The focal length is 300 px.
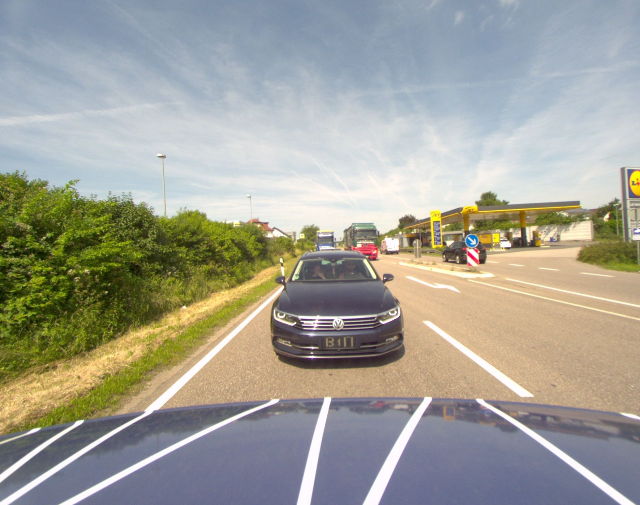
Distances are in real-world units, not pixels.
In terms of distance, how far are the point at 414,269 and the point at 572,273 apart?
7643 mm

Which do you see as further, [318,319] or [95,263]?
[95,263]

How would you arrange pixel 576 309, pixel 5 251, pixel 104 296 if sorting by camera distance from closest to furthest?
pixel 5 251, pixel 576 309, pixel 104 296

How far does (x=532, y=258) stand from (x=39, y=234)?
95.9ft

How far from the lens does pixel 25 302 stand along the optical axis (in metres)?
5.96

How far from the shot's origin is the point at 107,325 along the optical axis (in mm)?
7089

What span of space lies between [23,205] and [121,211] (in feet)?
12.4

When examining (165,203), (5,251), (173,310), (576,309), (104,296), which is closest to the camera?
(5,251)

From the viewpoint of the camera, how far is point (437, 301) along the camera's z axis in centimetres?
833

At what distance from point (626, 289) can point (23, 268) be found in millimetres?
16166

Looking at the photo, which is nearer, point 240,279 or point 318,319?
point 318,319

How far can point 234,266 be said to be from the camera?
17.5 meters

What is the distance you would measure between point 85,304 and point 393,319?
7091mm

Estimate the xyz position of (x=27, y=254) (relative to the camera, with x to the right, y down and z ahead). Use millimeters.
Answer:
(-6054, 28, 6354)

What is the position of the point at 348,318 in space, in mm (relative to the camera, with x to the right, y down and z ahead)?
(361, 820, 3706)

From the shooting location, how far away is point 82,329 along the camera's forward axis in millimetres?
6433

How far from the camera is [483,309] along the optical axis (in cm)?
728

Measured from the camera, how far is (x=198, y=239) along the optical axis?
1395 centimetres

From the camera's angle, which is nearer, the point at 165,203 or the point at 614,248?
the point at 614,248

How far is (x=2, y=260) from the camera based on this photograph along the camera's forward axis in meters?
6.33

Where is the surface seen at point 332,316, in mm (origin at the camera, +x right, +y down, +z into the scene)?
(165, 815, 3763)

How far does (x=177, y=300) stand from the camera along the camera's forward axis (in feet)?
33.5

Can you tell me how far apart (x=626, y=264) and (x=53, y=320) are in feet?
75.7
